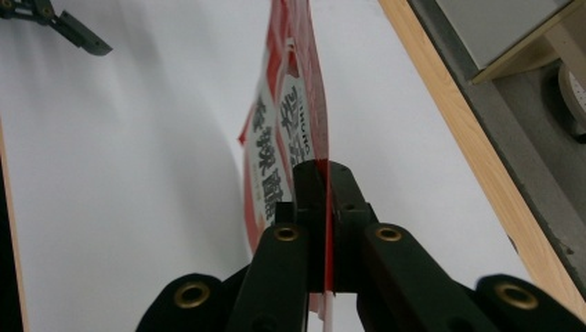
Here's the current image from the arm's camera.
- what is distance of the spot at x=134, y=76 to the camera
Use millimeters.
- 326 millimeters.
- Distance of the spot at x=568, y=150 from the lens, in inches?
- 55.4 inches.
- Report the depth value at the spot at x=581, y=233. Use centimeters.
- 124.6 centimeters.
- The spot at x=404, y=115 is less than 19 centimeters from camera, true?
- No.
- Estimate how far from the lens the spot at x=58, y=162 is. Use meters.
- 0.275 meters.
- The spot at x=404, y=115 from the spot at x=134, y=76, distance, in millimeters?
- 336 millimeters.
